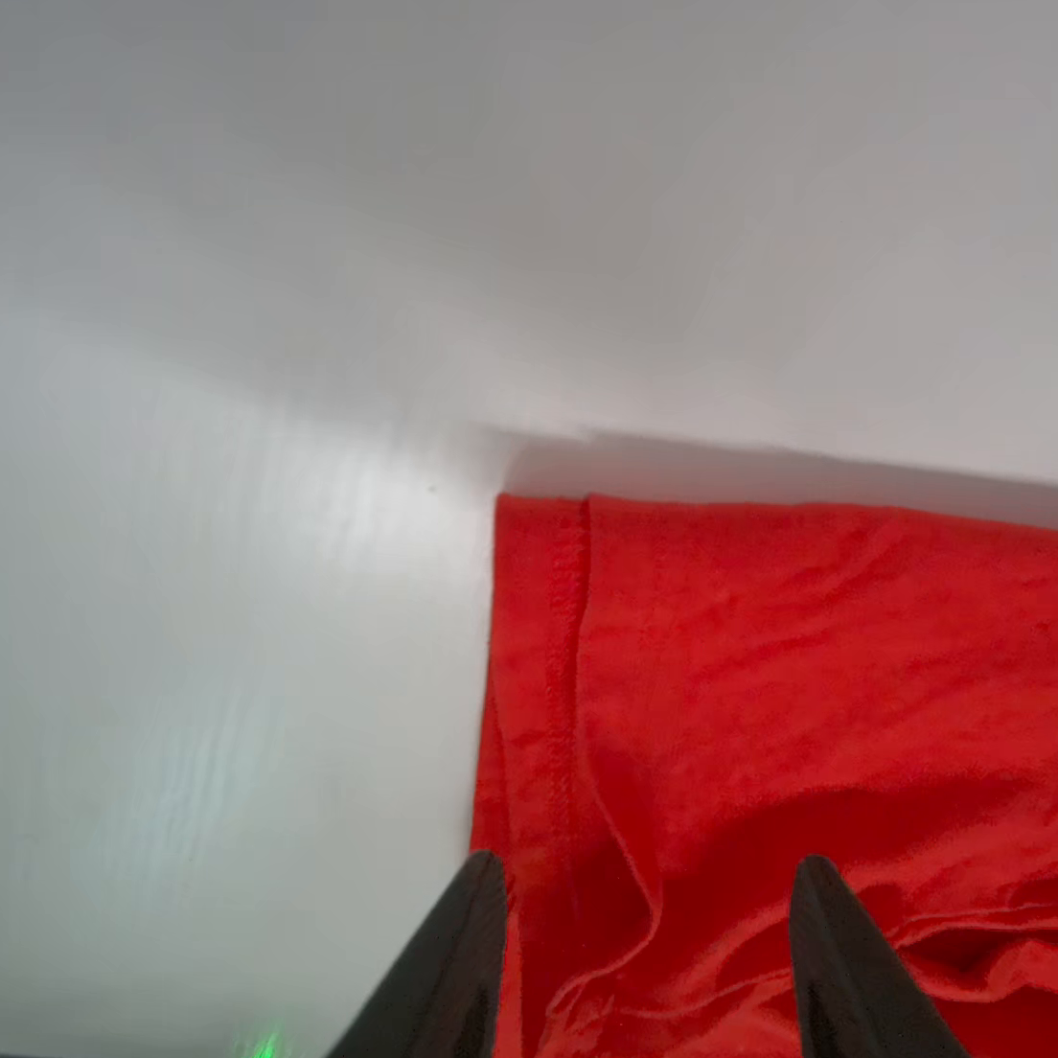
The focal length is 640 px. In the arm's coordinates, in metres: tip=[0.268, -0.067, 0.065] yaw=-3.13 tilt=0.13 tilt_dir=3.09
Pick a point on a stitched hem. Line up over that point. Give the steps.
Stitched hem: pixel (558, 655)
Spot straight below the gripper: (593, 648)
Error right in the image ≈ -0.008 m
Error up in the image ≈ -0.002 m
Image right, in the arm's axes = (cos(yaw), sin(yaw)) = (cos(-3.13), sin(-3.13)) = (-1.000, -0.012)
Image up, in the arm's axes = (-sin(yaw), cos(yaw)) = (0.012, -1.000)
Move = error right × image right + error up × image up = -0.008 × (-1.000, -0.012) + (-0.002) × (0.012, -1.000) = (0.008, 0.002) m
New position = tip + move = (0.268, -0.067) + (0.008, 0.002) = (0.276, -0.065) m
Length of the move = √(0.008² + 0.002²) = 0.008 m
Already lined up (within 0.02 m)? 0.008 < 0.02, so yes
